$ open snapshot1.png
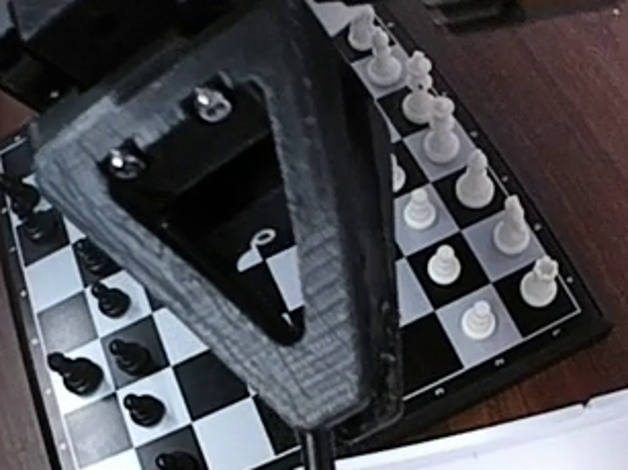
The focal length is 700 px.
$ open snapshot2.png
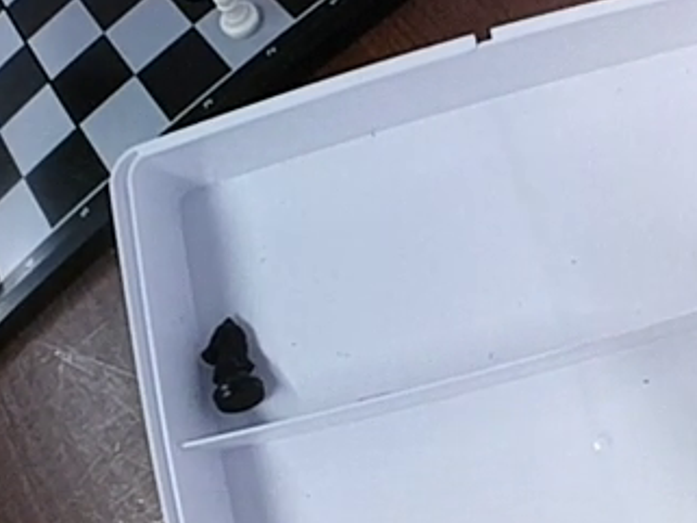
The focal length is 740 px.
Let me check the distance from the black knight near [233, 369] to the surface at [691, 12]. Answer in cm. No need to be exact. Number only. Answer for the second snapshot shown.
20
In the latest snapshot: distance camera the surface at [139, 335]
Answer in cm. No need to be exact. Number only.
23
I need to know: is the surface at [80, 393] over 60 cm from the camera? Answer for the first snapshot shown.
no
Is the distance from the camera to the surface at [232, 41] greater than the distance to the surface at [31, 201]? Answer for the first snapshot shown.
no
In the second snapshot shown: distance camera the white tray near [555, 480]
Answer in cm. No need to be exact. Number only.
22
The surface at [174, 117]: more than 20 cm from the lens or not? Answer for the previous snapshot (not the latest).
no
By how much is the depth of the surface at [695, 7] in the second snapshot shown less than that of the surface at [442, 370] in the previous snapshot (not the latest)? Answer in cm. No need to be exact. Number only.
9
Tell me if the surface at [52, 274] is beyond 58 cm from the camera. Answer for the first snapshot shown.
no
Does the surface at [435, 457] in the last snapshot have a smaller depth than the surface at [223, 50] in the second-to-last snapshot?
no
